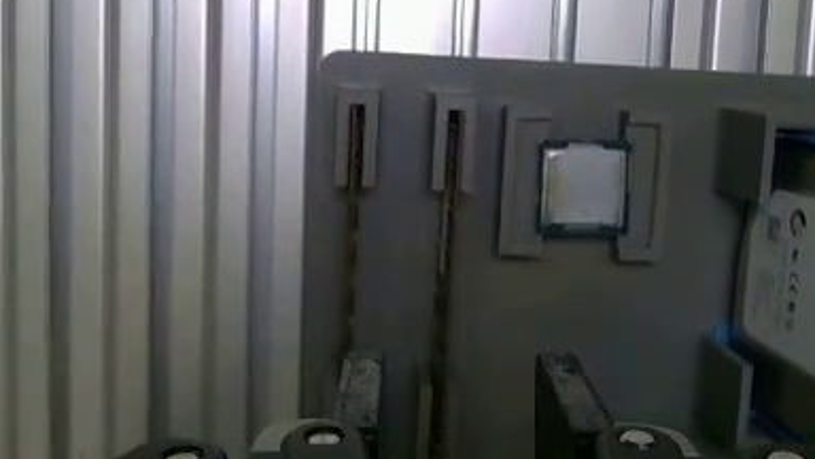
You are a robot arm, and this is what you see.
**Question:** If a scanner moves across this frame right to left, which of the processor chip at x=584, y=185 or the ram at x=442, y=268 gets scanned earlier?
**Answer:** The processor chip

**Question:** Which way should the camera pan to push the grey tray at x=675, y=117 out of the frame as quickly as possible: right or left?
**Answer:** Left

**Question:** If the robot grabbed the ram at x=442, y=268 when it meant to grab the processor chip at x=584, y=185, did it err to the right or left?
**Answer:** Left

